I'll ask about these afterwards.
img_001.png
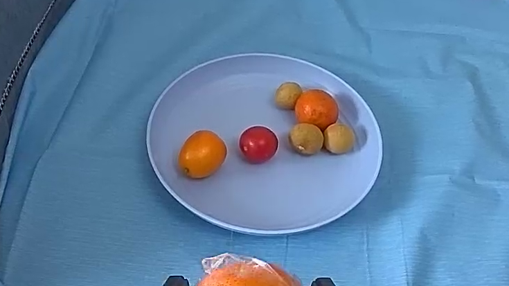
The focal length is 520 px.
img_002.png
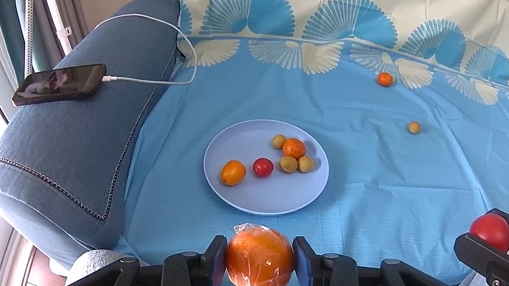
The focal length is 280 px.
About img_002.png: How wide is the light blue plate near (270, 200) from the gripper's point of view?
roughly 0.200 metres
